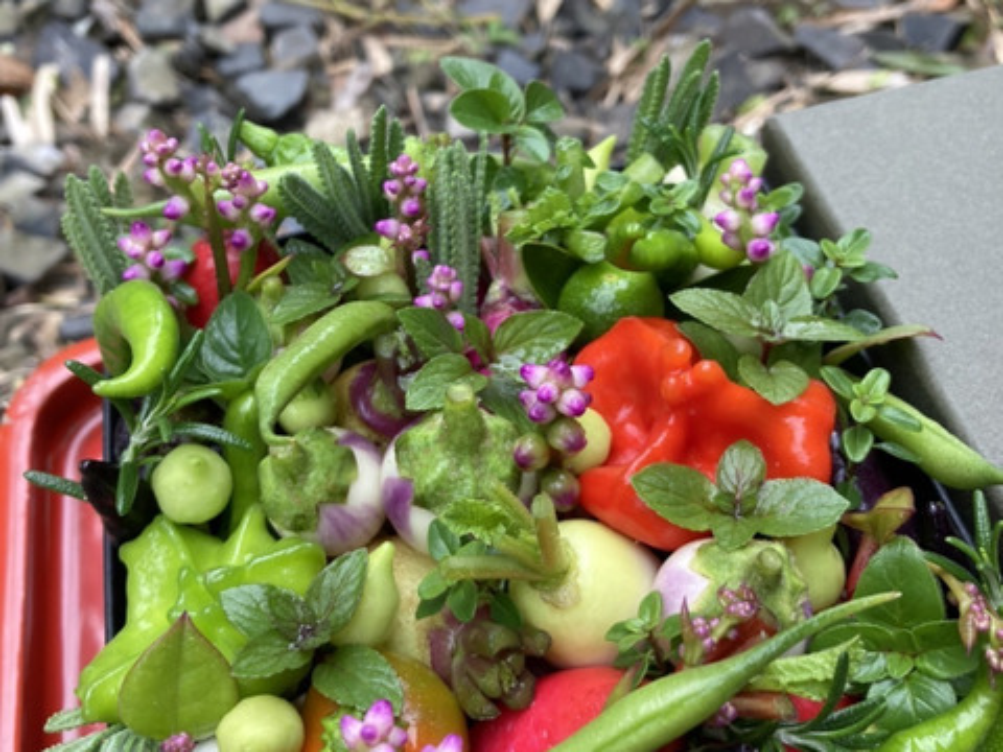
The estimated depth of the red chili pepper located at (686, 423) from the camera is 377 mm.
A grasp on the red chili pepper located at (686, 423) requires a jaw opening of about 44 mm.
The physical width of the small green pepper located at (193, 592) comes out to 39 mm.
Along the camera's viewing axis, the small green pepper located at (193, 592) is 379 mm out.
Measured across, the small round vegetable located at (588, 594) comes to 28 mm.
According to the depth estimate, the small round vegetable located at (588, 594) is 363 mm from the camera.
